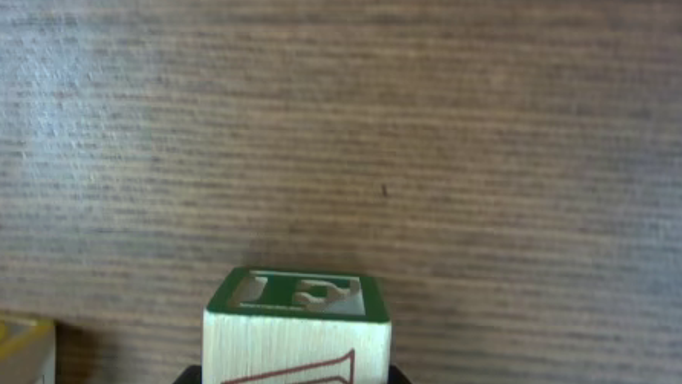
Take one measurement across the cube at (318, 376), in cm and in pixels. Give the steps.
Real span: about 3.0 cm
Endpoints: (204, 376), (386, 376)
Apparent span = 386 - 204 = 182 px
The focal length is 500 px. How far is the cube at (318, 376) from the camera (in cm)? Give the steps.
Depth = focal length * real span / apparent span = 500 * 3.0 / 182 = 8.2 cm
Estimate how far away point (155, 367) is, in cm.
11.3
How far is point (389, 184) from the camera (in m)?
0.10
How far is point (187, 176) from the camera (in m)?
0.11
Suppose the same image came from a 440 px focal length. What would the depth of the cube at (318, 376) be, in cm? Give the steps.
Depth = focal length * real span / apparent span = 440 * 3.0 / 182 = 7.3 cm
